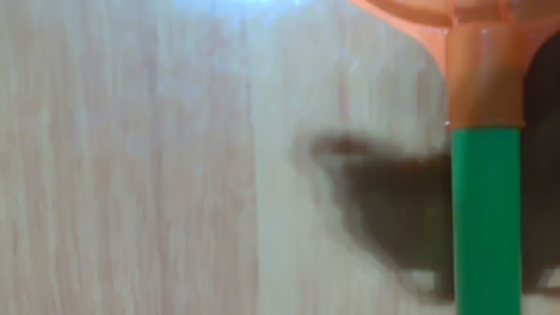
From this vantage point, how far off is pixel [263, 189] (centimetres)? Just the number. 27
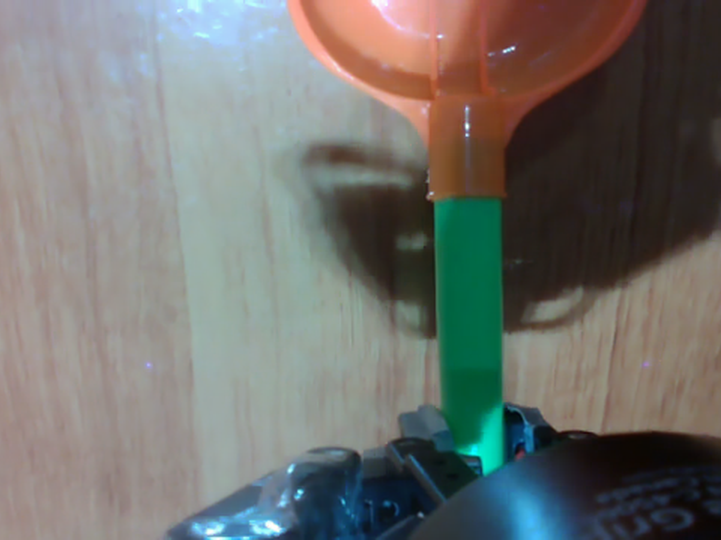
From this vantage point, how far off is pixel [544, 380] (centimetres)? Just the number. 30
